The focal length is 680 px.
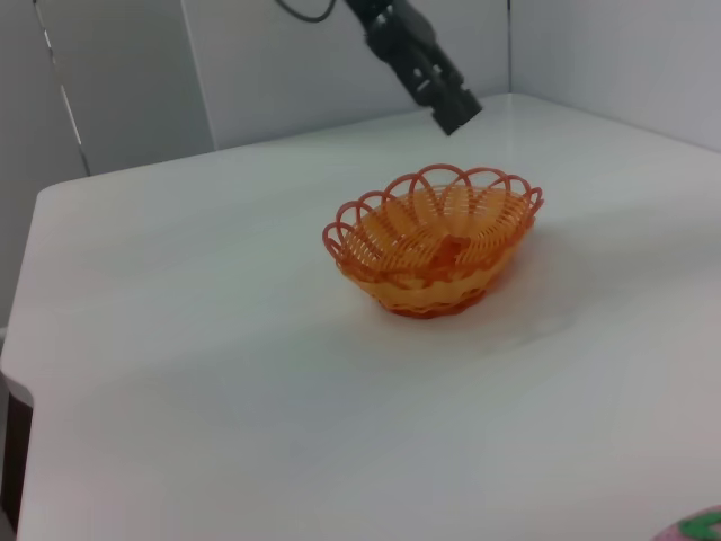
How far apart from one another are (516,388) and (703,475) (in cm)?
9.1

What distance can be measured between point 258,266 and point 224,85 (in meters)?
0.355

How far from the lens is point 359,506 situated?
28.2 centimetres

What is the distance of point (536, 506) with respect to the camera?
272 mm

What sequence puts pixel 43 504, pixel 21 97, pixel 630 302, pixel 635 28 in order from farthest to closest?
1. pixel 21 97
2. pixel 635 28
3. pixel 630 302
4. pixel 43 504

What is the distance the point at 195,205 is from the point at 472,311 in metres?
0.341

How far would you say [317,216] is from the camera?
58.5 cm

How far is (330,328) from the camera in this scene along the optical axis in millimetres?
414

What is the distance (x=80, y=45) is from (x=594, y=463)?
924 millimetres

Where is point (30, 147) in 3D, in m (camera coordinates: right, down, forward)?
(-0.491, -0.183, 1.004)

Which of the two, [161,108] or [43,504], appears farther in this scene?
[161,108]

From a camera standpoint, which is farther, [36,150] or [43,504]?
[36,150]

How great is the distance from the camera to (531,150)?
0.677 metres

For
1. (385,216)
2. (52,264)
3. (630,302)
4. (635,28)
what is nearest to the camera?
(630,302)

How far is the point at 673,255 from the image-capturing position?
447mm

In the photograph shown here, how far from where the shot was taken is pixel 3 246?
1045 millimetres

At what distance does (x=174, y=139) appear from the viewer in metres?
1.050

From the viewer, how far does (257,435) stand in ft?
1.087

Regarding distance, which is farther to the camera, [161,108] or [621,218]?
[161,108]

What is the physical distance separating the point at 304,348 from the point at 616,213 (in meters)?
0.267

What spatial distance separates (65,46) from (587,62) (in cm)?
69.6

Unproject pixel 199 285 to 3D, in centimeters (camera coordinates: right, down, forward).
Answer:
(-12.0, 1.0, 48.9)

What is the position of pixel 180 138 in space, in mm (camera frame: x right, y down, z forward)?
(-287, -206, 1052)
